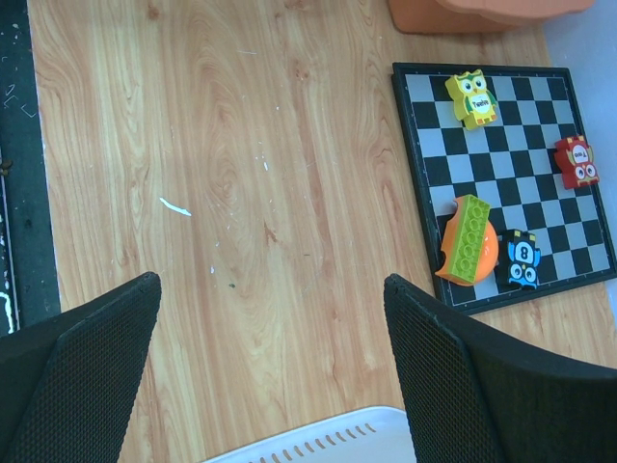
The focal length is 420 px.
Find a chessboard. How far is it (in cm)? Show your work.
Location: (491, 161)
Opposite edges: (483, 66), (530, 299)
Apparent size = sqrt((530 - 483)**2 + (299 - 66)**2) = 238 px
Physical size ~ 31.6 cm
Distance from the camera = focal length * physical size / apparent size = 420 * 31.6 / 238 = 55.8 cm
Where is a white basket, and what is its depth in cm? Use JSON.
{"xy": [361, 436], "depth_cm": 42.1}
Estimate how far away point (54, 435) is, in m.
0.084
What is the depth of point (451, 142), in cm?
51.7
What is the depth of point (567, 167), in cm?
56.6
